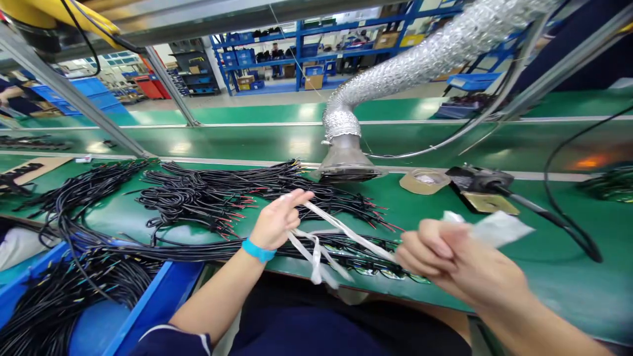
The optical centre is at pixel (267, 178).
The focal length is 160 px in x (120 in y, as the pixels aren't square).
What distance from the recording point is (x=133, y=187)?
58.1cm

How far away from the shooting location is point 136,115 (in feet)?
19.088

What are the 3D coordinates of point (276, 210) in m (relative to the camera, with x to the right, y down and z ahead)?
(0.014, 0.070, 0.257)

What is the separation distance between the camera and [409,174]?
16.75 inches

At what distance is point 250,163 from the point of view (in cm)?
72.4

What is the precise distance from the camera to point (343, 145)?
39.6cm

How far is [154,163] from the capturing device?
26.84 inches

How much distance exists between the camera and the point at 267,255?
0.248m

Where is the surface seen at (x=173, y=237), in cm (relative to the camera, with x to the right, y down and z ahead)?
(-25.0, 20.8, 41.8)

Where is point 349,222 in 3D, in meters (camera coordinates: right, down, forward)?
(0.199, 0.143, 0.379)

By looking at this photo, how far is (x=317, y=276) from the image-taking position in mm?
219

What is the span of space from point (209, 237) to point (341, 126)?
1.772 ft

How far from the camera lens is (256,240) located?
0.800 feet
